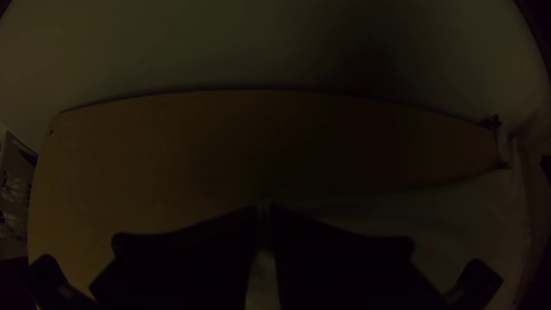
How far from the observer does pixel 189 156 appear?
131 mm

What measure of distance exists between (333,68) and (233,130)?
0.353ft

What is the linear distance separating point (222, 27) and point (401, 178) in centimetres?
17.5

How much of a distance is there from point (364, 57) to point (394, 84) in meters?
0.057

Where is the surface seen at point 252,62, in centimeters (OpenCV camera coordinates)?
(-0.9, -8.2, 15.8)

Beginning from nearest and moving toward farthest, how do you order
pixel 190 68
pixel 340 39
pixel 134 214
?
1. pixel 134 214
2. pixel 340 39
3. pixel 190 68

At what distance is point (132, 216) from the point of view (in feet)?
0.367

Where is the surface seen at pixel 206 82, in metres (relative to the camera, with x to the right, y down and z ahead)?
(-0.053, -0.071, 0.173)

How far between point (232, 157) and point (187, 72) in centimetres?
10.0

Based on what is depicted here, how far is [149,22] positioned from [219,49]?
0.214 ft

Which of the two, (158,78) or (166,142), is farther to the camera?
(158,78)

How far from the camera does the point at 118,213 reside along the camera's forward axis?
0.113 metres

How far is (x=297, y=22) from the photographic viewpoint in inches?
4.82

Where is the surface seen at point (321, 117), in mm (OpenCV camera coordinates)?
(41, -28, 134)

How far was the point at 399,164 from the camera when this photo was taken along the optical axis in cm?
12.3

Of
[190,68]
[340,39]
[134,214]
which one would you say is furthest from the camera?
[190,68]

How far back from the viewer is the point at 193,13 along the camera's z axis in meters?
0.111

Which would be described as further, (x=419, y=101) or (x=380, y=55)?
(x=419, y=101)

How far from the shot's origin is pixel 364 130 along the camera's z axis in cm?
13.1

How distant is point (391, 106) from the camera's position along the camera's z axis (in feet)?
0.466

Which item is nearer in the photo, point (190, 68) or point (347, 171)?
point (347, 171)

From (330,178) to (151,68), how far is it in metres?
0.178

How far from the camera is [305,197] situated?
11.3cm
